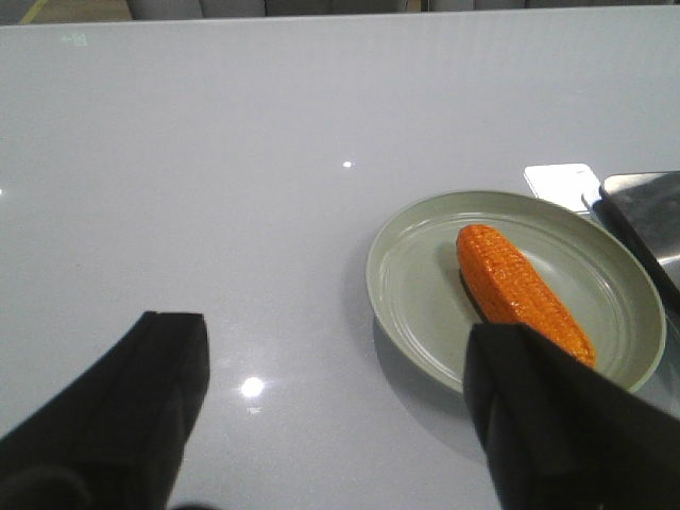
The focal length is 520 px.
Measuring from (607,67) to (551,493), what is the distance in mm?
711

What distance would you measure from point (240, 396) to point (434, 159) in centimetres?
29.9

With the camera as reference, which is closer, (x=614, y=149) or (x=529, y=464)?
(x=529, y=464)

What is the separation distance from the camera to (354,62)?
0.67 metres

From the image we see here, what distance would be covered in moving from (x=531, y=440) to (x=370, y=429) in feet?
0.81

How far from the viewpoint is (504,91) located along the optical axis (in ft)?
2.02

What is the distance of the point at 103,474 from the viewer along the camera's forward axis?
7.0 centimetres

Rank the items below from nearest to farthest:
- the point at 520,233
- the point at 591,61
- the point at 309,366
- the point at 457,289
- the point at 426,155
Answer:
1. the point at 309,366
2. the point at 457,289
3. the point at 520,233
4. the point at 426,155
5. the point at 591,61

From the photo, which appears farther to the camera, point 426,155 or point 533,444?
point 426,155

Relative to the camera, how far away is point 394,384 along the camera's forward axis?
0.33 meters

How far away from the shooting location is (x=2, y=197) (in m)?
0.46

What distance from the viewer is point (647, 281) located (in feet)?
1.17

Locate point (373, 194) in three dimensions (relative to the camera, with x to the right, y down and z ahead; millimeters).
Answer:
(30, -33, 472)

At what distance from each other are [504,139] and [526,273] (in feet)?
0.79

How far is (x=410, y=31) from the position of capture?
2.432 feet

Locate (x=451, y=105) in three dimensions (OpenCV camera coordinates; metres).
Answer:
(0.125, -0.143, 0.592)

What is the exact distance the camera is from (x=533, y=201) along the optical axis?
423 mm

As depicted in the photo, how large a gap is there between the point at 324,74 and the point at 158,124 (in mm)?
209

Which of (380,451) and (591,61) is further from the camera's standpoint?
(591,61)

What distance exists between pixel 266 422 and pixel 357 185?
0.24 meters

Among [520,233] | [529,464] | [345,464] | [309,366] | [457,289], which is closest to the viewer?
[529,464]

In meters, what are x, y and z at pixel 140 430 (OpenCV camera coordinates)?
(-0.029, 0.029, 0.076)

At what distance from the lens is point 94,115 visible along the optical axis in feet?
1.85
